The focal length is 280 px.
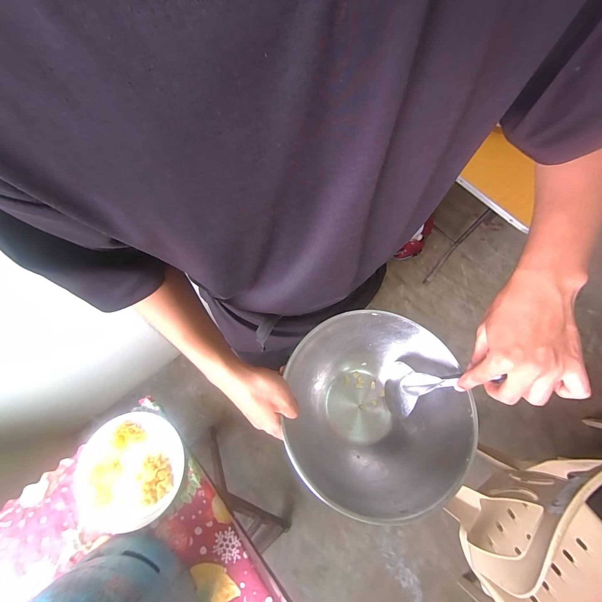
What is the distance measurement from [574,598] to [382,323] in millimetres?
1031

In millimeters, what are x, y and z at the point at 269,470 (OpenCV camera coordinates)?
(-131, 699, 1156)

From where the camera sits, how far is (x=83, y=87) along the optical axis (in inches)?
5.03

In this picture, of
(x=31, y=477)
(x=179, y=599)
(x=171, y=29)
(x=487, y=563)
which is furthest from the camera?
(x=31, y=477)

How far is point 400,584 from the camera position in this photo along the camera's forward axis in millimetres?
1074

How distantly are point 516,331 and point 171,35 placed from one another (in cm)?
33.3

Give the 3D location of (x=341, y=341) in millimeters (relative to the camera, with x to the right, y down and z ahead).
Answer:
(63, 63, 433)

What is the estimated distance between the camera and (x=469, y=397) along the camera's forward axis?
36.3 cm

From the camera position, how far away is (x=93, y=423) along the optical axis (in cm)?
122.3

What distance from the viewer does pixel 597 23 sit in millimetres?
192

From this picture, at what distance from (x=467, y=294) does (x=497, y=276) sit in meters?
0.21

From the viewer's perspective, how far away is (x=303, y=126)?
0.528ft

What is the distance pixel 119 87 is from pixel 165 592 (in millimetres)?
699

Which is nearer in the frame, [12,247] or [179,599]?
[12,247]

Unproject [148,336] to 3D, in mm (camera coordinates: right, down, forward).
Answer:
(-615, 144, 1134)

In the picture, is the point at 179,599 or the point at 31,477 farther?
the point at 31,477

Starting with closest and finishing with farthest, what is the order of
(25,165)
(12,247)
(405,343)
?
(25,165), (12,247), (405,343)

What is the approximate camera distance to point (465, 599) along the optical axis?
1.10 m

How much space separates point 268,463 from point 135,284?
109.5 centimetres

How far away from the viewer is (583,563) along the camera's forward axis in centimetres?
77.8

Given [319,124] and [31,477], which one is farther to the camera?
[31,477]

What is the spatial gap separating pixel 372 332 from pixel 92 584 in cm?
55.7

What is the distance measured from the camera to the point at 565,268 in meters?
0.26
